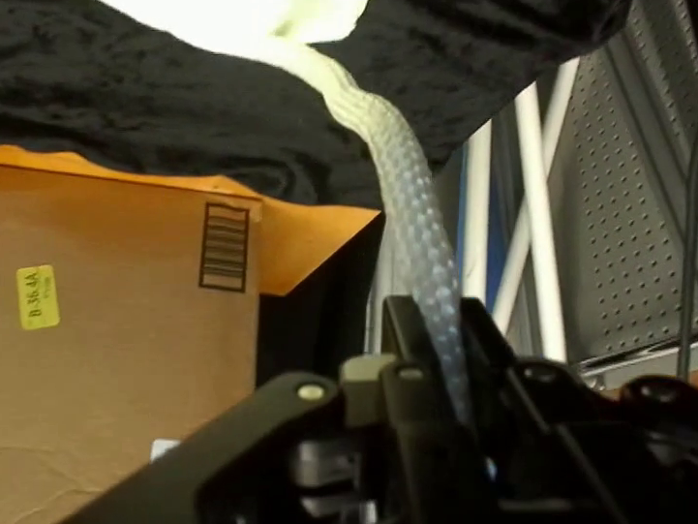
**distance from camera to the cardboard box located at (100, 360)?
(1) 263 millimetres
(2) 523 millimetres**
(2) 523 millimetres

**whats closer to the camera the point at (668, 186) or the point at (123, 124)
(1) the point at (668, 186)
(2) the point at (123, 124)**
(2) the point at (123, 124)

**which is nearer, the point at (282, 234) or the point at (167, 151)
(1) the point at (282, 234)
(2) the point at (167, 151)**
(2) the point at (167, 151)

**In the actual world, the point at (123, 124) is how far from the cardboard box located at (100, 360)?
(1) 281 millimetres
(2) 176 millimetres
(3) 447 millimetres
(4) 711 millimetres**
(2) 176 millimetres

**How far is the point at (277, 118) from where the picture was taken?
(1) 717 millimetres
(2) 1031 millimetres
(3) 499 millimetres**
(3) 499 millimetres

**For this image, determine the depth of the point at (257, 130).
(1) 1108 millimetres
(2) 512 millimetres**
(2) 512 millimetres

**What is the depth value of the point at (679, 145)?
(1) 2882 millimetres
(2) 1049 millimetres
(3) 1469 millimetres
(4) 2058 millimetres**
(2) 1049 millimetres

